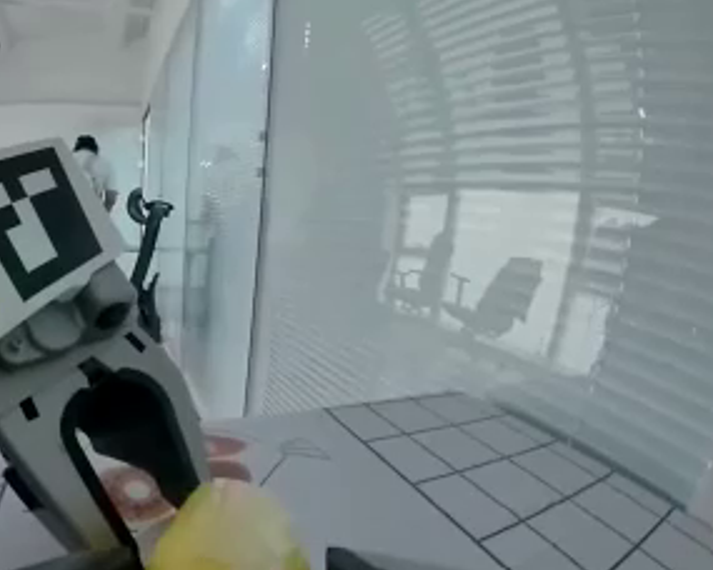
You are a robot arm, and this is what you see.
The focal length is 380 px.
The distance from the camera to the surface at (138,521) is 16.9 cm.
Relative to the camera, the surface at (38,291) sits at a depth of 10.1 cm.
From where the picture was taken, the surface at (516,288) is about 48.0 cm away.
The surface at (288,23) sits 94.7 cm from the camera.
